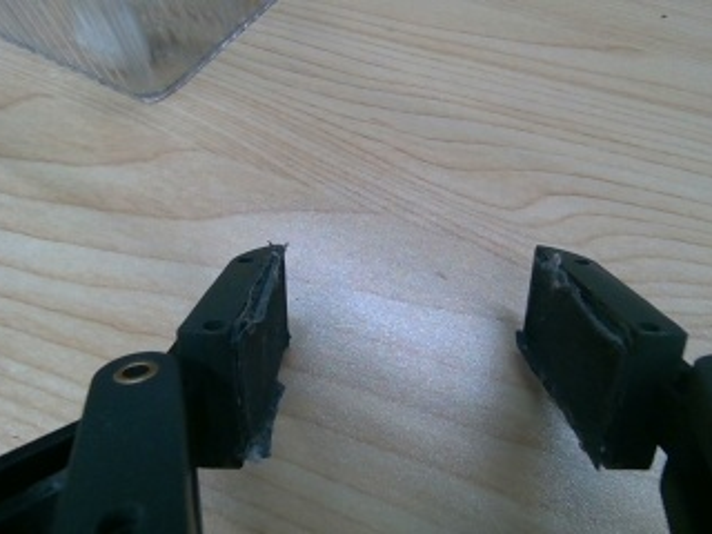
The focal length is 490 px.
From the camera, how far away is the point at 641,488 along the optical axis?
9.2 centimetres

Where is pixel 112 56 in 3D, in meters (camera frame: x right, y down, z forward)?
(-0.068, -0.059, 0.136)

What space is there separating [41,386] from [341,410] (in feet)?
0.213

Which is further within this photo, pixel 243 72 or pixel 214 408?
pixel 243 72

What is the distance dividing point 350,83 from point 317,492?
0.115 m

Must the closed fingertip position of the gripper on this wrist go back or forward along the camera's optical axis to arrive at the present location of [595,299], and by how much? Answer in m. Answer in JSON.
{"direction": "back", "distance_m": 0.038}

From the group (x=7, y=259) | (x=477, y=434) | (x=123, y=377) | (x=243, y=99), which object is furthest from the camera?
(x=243, y=99)

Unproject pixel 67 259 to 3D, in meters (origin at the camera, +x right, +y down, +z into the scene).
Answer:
(-0.071, -0.002, 0.120)

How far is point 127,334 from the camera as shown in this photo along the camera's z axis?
110 mm

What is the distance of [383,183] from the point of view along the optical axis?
0.129 metres

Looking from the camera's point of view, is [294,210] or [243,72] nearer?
[294,210]

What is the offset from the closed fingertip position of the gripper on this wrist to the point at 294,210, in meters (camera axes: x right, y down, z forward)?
(-0.028, -0.021, 0.014)

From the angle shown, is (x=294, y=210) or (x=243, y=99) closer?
(x=294, y=210)

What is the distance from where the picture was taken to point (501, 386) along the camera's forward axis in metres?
0.103

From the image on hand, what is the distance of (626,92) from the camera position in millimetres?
145

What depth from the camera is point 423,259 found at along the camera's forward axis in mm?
118

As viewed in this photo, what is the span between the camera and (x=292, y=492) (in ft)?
0.307

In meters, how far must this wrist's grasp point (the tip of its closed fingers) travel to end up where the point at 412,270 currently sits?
0.007

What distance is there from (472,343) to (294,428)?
0.042 meters

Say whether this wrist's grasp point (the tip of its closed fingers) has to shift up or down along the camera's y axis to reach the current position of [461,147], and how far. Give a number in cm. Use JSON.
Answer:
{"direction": "up", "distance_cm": 4.0}

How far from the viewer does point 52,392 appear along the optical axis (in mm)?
104

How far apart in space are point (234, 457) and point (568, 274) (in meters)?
0.062

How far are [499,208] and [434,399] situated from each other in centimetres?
5.3

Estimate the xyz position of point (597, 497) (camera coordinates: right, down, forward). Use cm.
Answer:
(4.7, 4.5, 9.2)

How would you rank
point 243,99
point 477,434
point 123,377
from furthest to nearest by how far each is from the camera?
point 243,99
point 477,434
point 123,377

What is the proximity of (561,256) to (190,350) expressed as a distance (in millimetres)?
65

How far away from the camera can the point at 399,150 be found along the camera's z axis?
0.135 meters
